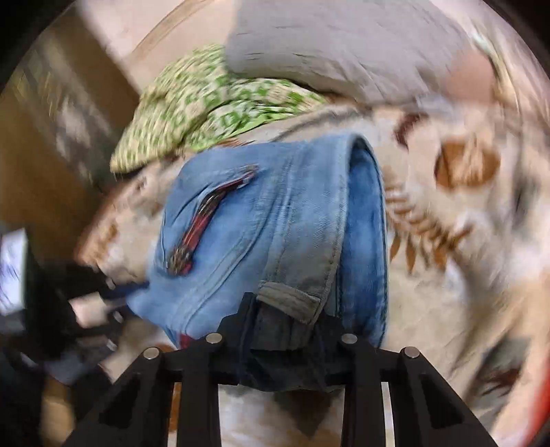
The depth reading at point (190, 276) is 0.140 metres.
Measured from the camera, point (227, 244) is 0.140 metres away.
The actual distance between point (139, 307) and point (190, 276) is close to 0.054 metres.
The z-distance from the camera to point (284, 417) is 0.115 metres.
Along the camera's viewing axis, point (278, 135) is 0.346 metres out.
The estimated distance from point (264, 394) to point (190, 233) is 0.137 metres.
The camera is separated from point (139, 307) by 0.133 metres.
